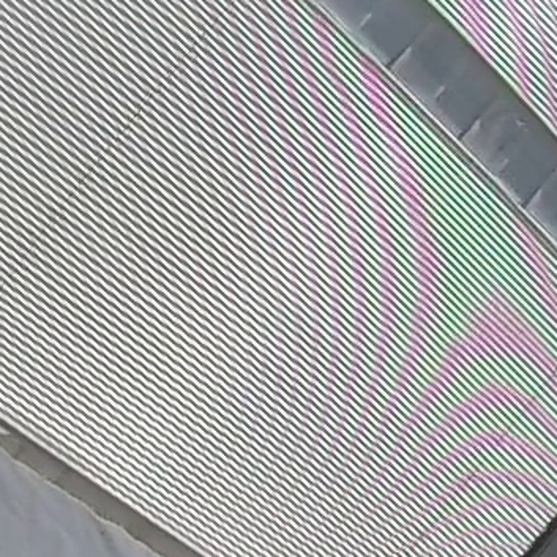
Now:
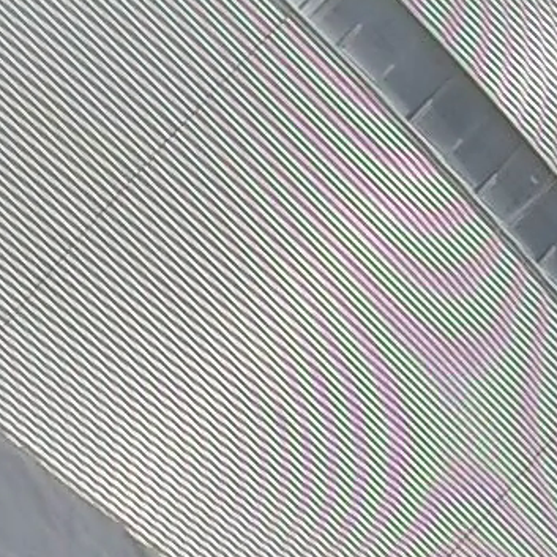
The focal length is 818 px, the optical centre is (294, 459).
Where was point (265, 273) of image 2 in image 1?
[231, 238]
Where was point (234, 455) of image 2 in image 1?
[213, 414]
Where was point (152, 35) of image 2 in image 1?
[103, 15]
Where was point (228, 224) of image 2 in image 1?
[190, 194]
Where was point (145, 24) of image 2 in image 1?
[96, 5]
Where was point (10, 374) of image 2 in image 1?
out of view
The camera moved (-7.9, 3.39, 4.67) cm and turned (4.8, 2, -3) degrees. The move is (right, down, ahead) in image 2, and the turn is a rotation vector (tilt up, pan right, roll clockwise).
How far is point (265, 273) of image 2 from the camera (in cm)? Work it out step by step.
Match in image 1: (231, 238)
Lens distortion: small
Without the rotation = (231, 238) rotated by (-4.8, -2, 3) degrees = (213, 306)
Disparity in x = 213 - 265 = -52 px
Pixels from centre = 213 - 294 = -81 px
Depth = (focal length · move right - pixels from centre · move ahead) / disparity = (818 · (-7.9) - (-81) · 4.67) / (-52) = (-6462.2 - (-378.27)) / (-52) = -6083.93 / (-52) = 117.0 cm
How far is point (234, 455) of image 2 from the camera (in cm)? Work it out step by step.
Match in image 1: (213, 414)
Lens distortion: small
Without the rotation = (213, 414) rotated by (-4.8, -2, 3) degrees = (185, 478)
Disparity in x = 185 - 234 = -49 px
Pixels from centre = 185 - 294 = -109 px
Depth = (focal length · move right - pixels from centre · move ahead) / disparity = (818 · (-7.9) - (-109) · 4.67) / (-49) = (-6462.2 - (-509.03)) / (-49) = -5953.17 / (-49) = 121.5 cm
